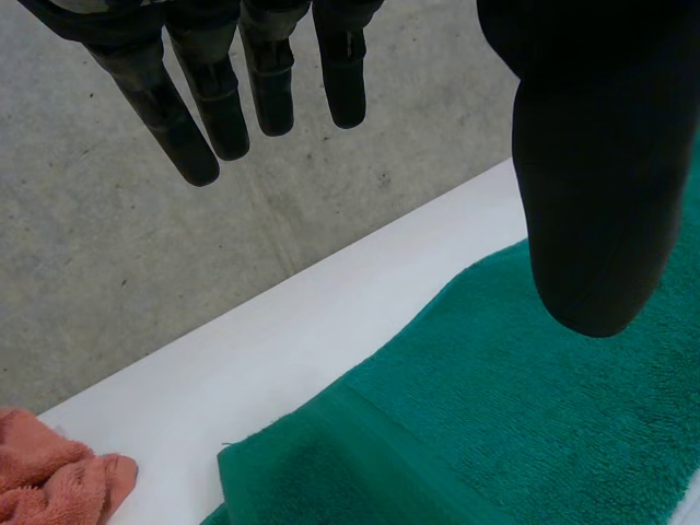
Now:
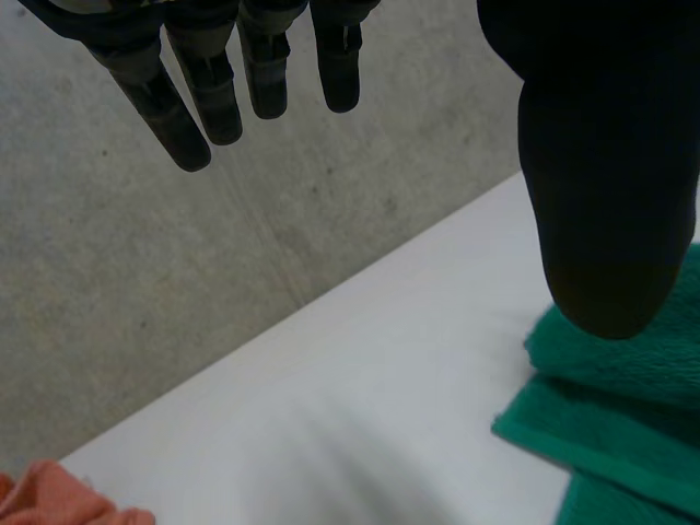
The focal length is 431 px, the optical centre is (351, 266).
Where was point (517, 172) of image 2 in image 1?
[509, 160]
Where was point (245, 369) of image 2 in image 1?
[231, 331]
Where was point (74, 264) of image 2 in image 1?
[52, 211]
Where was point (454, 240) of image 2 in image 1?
[448, 214]
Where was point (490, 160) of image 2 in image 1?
[483, 143]
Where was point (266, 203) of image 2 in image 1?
[259, 166]
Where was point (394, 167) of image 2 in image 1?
[390, 141]
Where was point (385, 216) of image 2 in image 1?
[378, 189]
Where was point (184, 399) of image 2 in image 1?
[164, 361]
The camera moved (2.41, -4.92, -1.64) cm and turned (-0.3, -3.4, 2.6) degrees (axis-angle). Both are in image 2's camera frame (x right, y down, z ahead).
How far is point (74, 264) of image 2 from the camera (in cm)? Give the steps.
Match in image 1: (52, 211)
Lens distortion: small
Corrected for the turn = (52, 211) rotated by (0.3, 3.4, -2.6) degrees = (86, 223)
Parallax in y = 223 - 264 = -41 px
Pixels from centre = 223 - 266 = -43 px
Depth = (focal length × move down - pixels from centre × move ahead) / parallax = (431 × (-4.92) - (-43) × (-1.64)) / (-41) = (-2120.52 - 70.52) / (-41) = -2191.04 / (-41) = 53.4 cm
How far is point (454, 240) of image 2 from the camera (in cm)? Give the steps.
Match in image 1: (448, 214)
Lens distortion: small
Corrected for the turn = (448, 214) rotated by (0.3, 3.4, -2.6) degrees = (473, 206)
Parallax in y = 206 - 240 = -34 px
Pixels from centre = 206 - 266 = -60 px
Depth = (focal length × move down - pixels from centre × move ahead) / parallax = (431 × (-4.92) - (-60) × (-1.64)) / (-34) = (-2120.52 - 98.4) / (-34) = -2218.92 / (-34) = 65.3 cm
